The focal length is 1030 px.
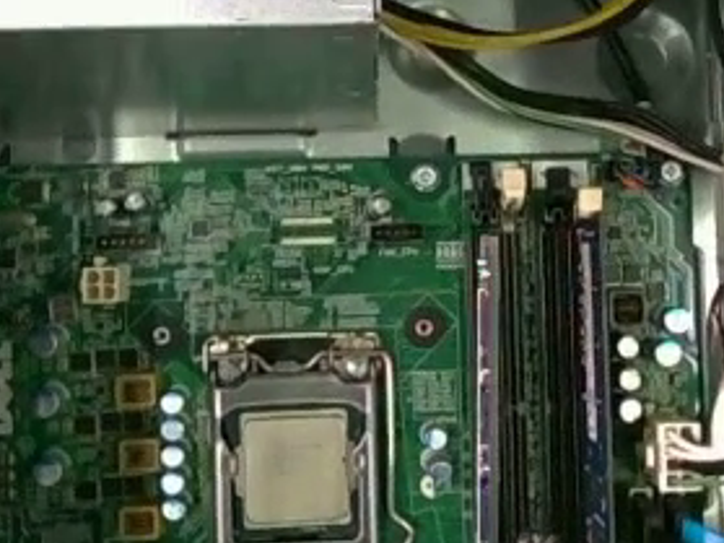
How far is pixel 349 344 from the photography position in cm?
29.9

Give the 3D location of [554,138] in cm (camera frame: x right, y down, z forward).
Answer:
(5.8, -4.0, 30.6)

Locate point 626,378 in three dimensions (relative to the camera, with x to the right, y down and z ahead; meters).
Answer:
(0.075, 0.030, 0.289)

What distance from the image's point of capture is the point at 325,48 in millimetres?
179

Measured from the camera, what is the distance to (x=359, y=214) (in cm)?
30.1

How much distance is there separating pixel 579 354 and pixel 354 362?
64 mm

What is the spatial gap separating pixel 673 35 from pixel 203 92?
159 millimetres

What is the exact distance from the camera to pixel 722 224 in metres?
0.30

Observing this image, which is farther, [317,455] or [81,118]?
[317,455]

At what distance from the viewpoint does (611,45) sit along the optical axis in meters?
0.31

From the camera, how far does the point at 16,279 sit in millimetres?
302

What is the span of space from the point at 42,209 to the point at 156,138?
0.04m

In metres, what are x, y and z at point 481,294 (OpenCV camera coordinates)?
(0.034, 0.006, 0.296)

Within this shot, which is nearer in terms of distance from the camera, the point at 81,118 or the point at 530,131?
the point at 81,118

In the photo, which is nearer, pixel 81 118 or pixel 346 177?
pixel 81 118

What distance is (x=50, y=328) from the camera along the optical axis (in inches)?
11.70

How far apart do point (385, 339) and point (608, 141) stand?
0.289ft

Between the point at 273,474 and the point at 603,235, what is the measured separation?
116 millimetres

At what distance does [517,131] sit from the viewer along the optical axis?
30.8cm

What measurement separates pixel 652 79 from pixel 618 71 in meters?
0.01

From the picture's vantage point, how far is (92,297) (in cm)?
29.7
